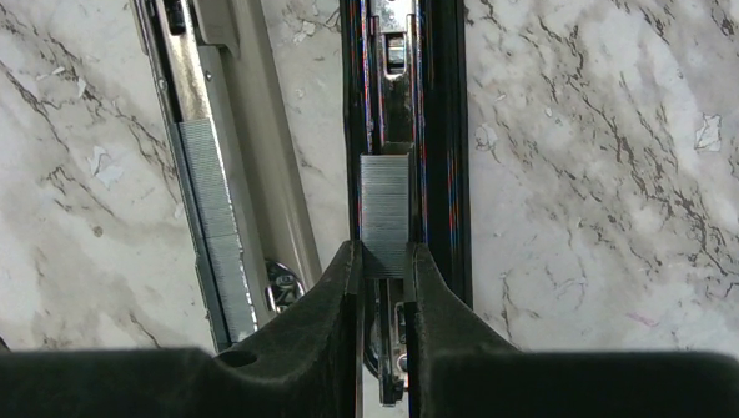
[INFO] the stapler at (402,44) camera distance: 14.3 centimetres.
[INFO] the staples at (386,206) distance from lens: 13.9 centimetres.
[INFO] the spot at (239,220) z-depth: 16.9 centimetres.
